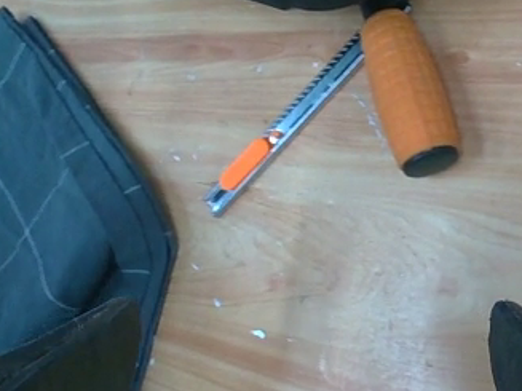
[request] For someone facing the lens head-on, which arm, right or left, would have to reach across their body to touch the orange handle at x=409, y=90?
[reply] right
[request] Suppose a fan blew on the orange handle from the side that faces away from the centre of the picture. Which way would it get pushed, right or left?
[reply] left
